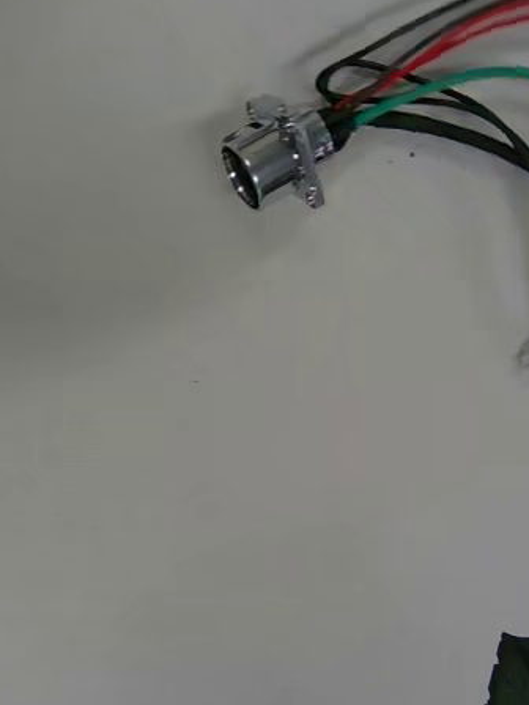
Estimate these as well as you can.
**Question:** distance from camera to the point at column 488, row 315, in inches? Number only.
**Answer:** 9.1

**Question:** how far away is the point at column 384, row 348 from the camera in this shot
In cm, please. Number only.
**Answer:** 23.7

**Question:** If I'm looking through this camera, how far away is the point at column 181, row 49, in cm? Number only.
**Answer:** 20.9

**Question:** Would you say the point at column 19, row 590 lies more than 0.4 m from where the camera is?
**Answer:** no

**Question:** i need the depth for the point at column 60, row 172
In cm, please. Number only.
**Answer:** 22.2

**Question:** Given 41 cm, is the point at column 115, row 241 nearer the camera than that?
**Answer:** yes

